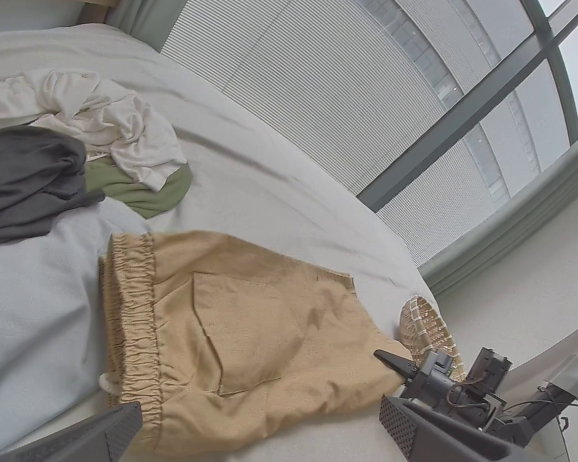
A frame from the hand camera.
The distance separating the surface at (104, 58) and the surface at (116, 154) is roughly 19.4 inches.
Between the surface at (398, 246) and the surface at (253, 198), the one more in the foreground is the surface at (253, 198).
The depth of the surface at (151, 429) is 4.4 inches.
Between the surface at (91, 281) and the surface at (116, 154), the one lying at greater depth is the surface at (116, 154).
